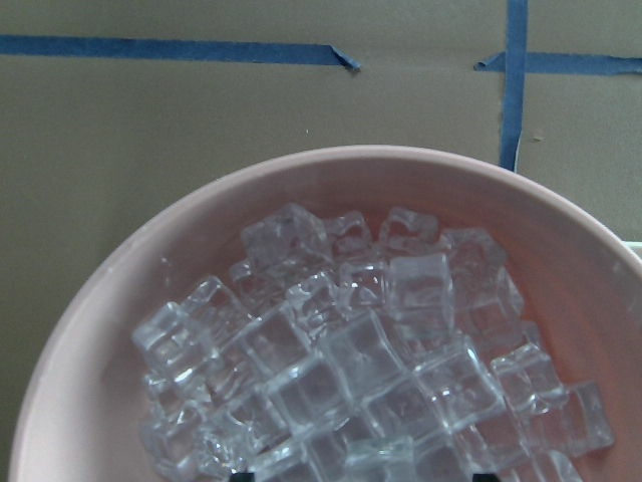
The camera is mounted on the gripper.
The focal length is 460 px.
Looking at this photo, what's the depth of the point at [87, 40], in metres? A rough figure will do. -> 0.23
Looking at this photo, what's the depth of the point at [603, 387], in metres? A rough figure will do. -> 0.16
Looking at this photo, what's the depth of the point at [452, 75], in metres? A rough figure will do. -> 0.23
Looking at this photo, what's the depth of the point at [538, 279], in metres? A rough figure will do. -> 0.16
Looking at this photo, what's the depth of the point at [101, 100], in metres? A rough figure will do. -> 0.23
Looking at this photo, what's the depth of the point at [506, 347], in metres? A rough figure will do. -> 0.17
